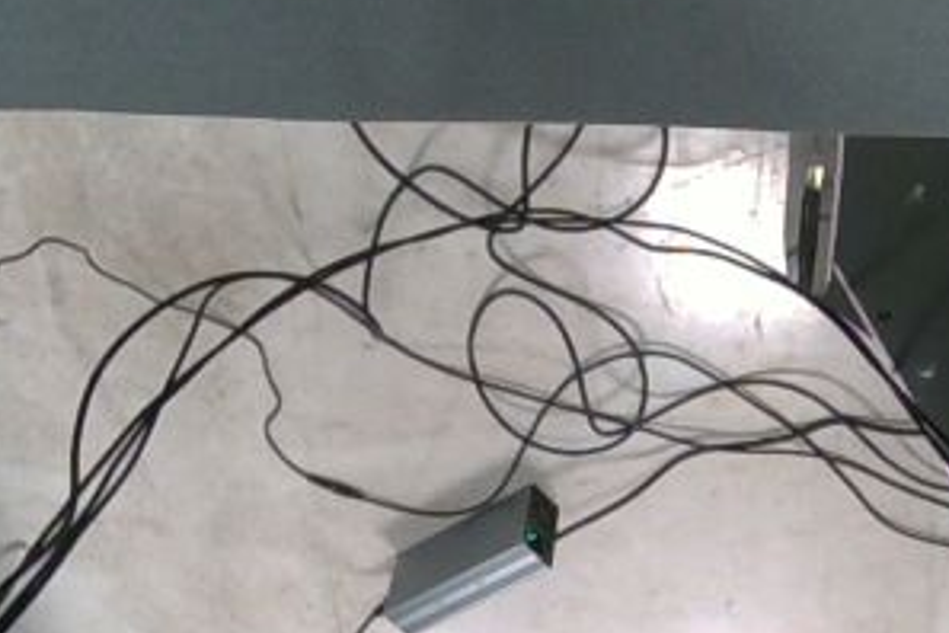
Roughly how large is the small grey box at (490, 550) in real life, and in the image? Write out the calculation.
Real size ≈ 21.6 cm
Opposite edges: (385, 602), (557, 517)
Size in the image = √((557 − 385)² + (602 − 517)²) = 192 px
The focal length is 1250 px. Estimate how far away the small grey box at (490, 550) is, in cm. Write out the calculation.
Distance = focal length × real size ÷ size in the image = 1250 × 21.6 ÷ 192 = 140.6 cm
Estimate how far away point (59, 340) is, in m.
1.291
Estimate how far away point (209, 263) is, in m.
1.230
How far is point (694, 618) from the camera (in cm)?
153.9
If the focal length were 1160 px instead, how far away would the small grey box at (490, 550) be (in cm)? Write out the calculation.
Distance = focal length × real size ÷ size in the image = 1160 × 21.6 ÷ 192 = 130.5 cm
